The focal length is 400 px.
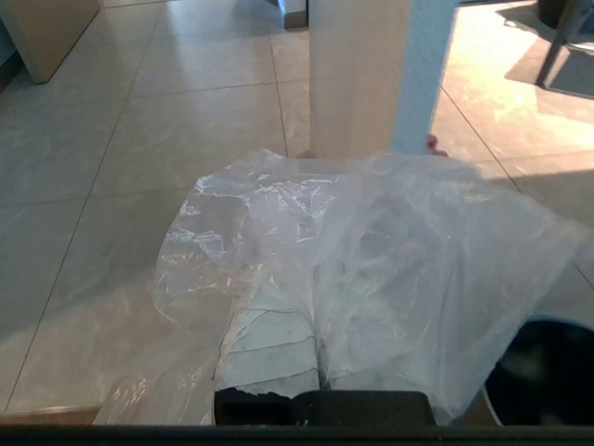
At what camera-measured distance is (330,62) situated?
69.0cm

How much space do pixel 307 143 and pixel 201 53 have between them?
35.34 inches

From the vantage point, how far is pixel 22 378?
2.497 feet

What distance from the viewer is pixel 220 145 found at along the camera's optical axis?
1314 millimetres

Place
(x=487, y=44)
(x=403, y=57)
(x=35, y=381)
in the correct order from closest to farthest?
(x=403, y=57)
(x=35, y=381)
(x=487, y=44)

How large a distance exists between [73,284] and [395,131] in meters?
0.857

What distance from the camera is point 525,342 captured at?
22.46 inches

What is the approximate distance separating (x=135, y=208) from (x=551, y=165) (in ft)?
3.947

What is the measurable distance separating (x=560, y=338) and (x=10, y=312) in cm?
105.3

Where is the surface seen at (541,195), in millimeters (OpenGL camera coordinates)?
(646, 73, -1120)

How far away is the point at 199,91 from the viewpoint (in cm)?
158.9

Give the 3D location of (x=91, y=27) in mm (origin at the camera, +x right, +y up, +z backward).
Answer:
(-1166, 1107, -2184)

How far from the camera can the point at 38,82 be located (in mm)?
1693

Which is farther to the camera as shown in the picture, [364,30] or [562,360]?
[562,360]

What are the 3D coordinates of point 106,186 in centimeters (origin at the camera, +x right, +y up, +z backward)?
(-58.3, 11.2, -118.6)

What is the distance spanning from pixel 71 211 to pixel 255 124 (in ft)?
2.156

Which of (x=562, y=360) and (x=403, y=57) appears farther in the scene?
(x=562, y=360)

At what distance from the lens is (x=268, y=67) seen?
1.709m

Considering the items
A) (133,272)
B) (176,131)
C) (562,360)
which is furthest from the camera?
(176,131)

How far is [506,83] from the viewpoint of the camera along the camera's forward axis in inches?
61.45

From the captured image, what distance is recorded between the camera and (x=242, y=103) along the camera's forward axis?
1.510m

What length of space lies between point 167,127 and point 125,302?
73.7cm

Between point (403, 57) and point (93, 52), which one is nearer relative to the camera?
point (403, 57)
